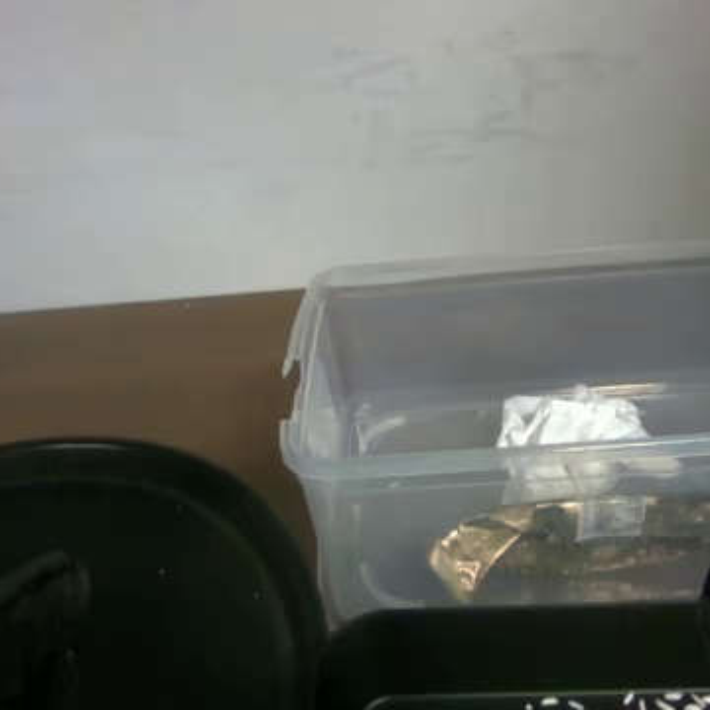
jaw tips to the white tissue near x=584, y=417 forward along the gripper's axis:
217 mm.
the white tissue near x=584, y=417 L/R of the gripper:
Right.
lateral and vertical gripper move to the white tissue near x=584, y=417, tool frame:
100 mm right, then 97 mm down.
